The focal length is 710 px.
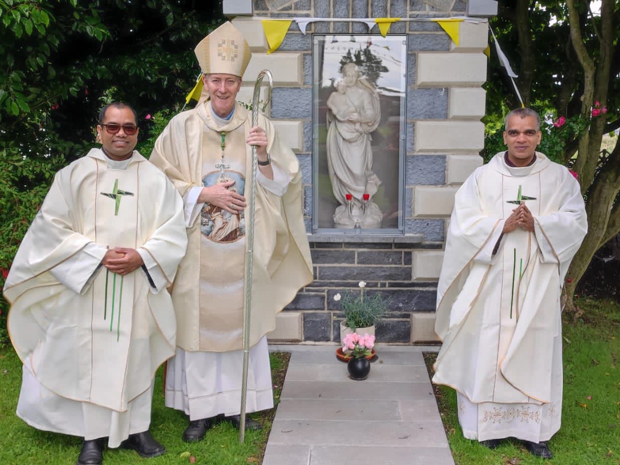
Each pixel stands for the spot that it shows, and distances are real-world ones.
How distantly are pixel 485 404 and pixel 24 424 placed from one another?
105 inches

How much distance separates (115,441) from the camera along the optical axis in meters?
3.63

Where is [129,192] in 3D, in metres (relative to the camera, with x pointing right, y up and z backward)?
(-0.89, 0.20, -3.54)

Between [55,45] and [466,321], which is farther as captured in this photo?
[55,45]

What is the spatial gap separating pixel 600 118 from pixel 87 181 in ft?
14.5

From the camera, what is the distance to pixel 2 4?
479 cm

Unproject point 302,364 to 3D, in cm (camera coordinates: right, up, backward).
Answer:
(-6, -98, -527)

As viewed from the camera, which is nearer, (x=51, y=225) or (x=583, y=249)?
(x=51, y=225)

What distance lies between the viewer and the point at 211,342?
389 cm

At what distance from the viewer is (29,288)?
357cm

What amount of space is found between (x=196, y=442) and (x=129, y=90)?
4.04 metres

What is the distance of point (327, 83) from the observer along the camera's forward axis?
5586mm

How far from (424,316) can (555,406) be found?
189cm

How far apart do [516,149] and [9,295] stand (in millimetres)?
2681

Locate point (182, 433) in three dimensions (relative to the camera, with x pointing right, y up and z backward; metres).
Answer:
(-0.73, -1.15, -4.07)

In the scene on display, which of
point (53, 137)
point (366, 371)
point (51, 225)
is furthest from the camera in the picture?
point (53, 137)

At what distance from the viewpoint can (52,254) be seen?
344 centimetres

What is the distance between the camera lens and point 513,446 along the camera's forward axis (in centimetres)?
387

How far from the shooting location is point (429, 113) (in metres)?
5.42

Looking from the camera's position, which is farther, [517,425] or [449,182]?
[449,182]

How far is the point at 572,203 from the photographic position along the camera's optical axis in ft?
12.3

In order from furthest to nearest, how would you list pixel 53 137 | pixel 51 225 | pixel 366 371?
pixel 53 137 > pixel 366 371 > pixel 51 225

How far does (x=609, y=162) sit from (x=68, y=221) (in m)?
5.05
